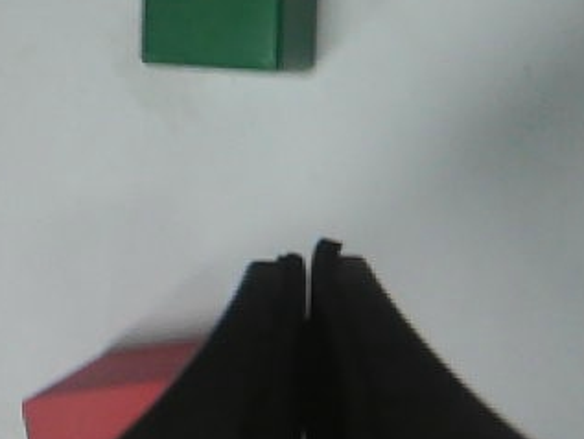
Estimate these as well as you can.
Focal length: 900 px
Operator: How far off is the point at [468, 61] from whoever took this picture?
Robot: 31.3 cm.
Operator: Please report how much more distance separates the camera from the point at [122, 347] than from the point at [367, 427].
Robot: 29.0 cm.
Operator: Tell me how far into the scene the point at [69, 196] sits, measured from the camera.
Robot: 36.8 cm.
Operator: how far away is the point at [367, 427] from the point at [69, 196]
Robot: 30.4 cm.
